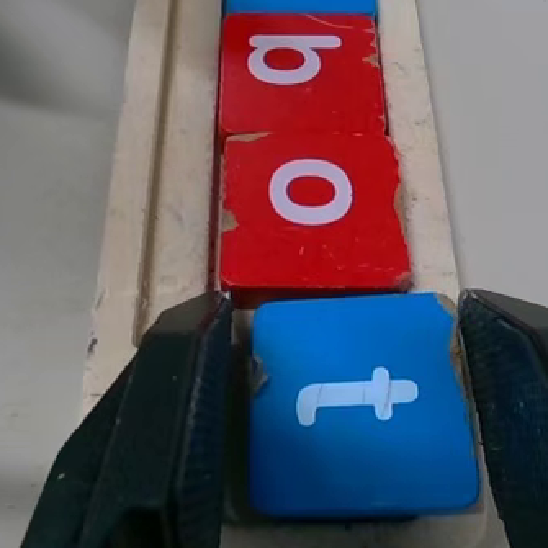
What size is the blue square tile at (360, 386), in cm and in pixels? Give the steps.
Real size ≈ 3.1 cm
Edge pixels: (357, 298), (365, 517)
Apparent size = √((365 - 357)² + (517 - 298)²) = 219 px
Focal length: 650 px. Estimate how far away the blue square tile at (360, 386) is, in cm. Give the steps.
Distance from the camera = focal length × real size / apparent size = 650 × 3.1 / 219 = 9.2 cm
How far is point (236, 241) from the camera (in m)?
0.104
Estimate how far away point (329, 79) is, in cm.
12.3
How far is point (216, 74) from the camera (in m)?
0.129
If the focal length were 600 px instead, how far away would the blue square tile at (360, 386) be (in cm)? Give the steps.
Distance from the camera = focal length × real size / apparent size = 600 × 3.1 / 219 = 8.5 cm
